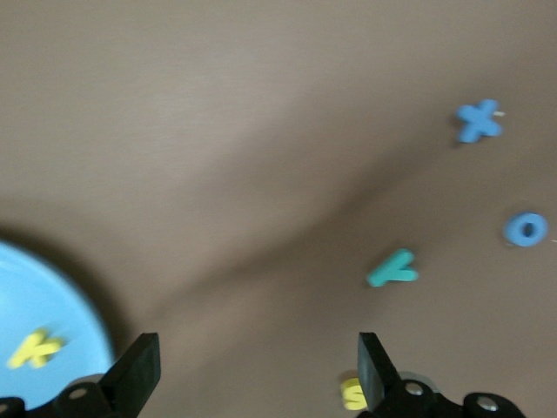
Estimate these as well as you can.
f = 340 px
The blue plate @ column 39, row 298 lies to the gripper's left.
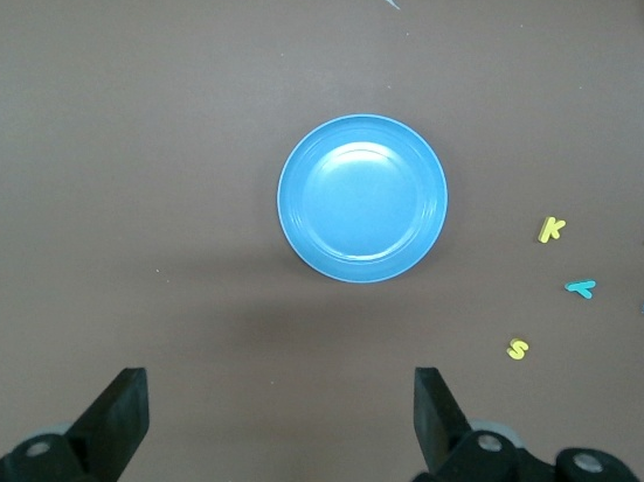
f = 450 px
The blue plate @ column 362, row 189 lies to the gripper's right.
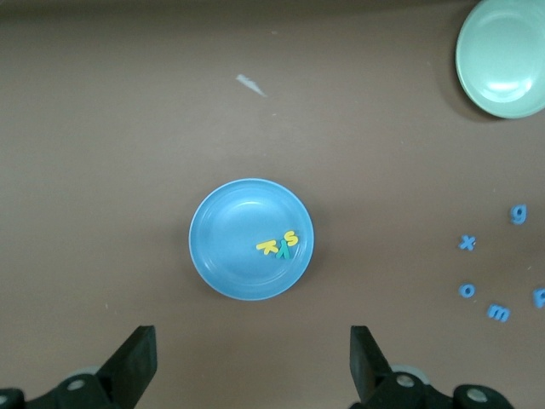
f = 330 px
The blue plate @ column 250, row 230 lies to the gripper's left.
